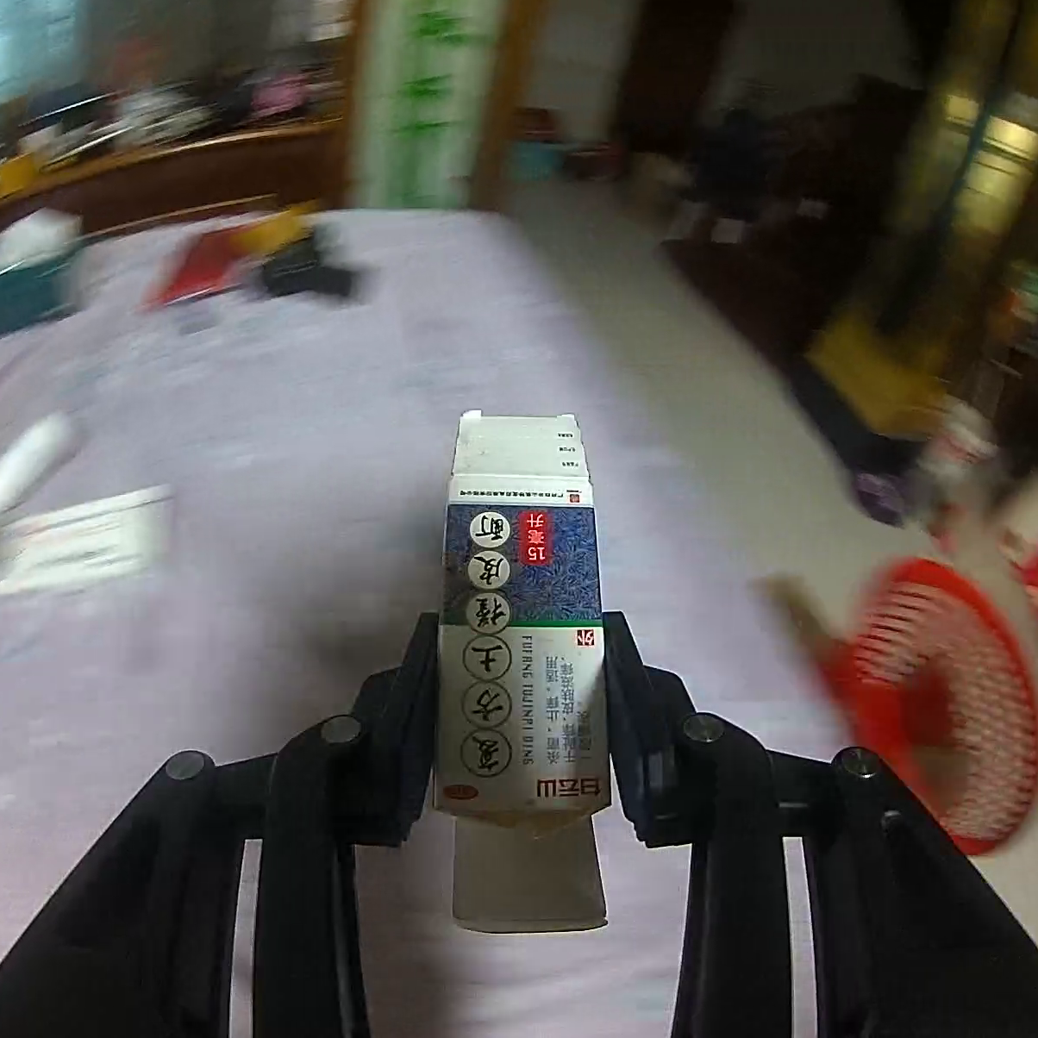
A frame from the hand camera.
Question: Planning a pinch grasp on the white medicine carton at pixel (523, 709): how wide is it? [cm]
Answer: Approximately 3 cm

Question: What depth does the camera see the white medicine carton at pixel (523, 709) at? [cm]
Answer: Approximately 9 cm

